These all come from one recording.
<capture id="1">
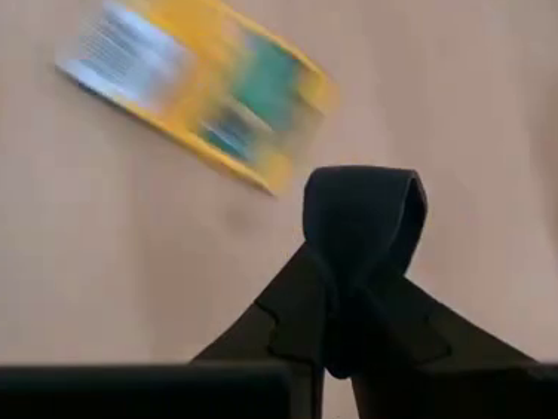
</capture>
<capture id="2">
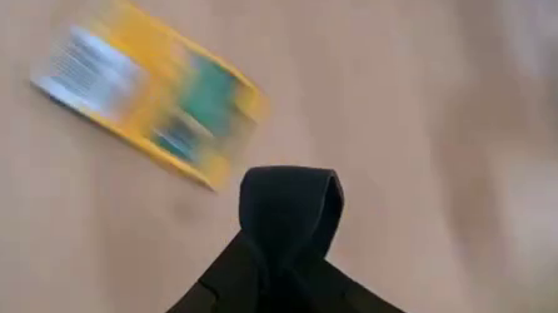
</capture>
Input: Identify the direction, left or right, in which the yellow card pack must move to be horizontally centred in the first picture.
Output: right
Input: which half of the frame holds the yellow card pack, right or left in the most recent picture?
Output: left
